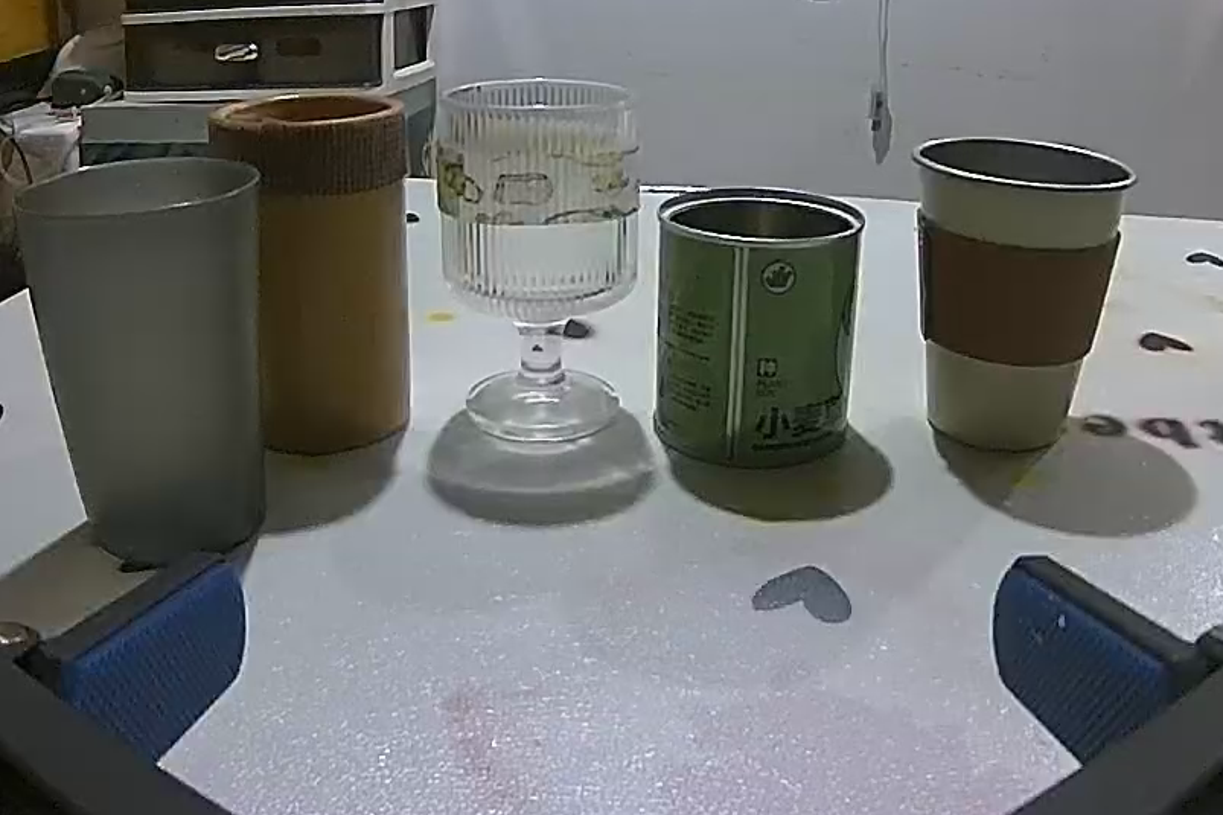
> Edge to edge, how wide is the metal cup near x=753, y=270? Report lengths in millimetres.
Around 67 millimetres
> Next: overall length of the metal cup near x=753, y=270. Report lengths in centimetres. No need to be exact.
Around 10 centimetres
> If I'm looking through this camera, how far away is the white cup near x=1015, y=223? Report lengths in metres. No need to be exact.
Around 0.37 metres
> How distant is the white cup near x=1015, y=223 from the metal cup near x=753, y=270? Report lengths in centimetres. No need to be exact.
Around 9 centimetres
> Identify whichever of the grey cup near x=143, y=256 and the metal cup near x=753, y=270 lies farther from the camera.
The metal cup
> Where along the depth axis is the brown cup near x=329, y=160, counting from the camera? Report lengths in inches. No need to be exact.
Around 14 inches
